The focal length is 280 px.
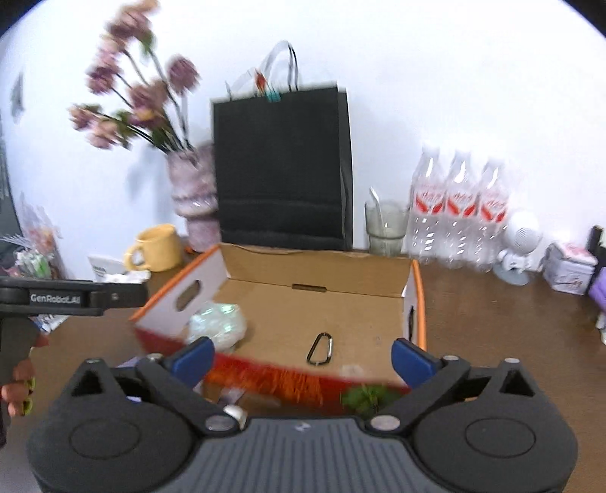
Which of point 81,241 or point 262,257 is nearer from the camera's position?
point 262,257

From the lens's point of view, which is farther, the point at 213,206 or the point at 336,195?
the point at 213,206

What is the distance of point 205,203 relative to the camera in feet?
1.860

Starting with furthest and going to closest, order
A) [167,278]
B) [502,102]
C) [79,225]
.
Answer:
1. [79,225]
2. [167,278]
3. [502,102]

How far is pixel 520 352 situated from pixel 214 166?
0.651 metres

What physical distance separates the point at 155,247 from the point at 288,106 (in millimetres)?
387

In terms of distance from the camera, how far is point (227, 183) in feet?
1.692

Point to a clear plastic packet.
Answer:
(218,324)

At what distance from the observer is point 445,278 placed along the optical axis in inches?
18.80

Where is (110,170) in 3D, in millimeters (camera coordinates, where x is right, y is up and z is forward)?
(-684, 362, 780)

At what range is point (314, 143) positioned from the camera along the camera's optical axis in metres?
0.426

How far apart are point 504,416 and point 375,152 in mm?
539

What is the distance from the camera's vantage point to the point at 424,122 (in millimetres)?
441

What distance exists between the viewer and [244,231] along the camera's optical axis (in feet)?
1.823

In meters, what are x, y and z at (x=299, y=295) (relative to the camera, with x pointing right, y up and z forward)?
(-0.006, -0.037, 0.461)

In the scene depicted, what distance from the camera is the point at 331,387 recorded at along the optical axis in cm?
23.5

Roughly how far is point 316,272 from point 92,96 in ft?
3.325

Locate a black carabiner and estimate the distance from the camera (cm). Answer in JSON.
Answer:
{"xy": [320, 349], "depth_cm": 35.7}

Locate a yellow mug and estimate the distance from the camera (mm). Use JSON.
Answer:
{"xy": [157, 248], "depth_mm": 544}

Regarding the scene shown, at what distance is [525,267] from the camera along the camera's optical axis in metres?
0.443
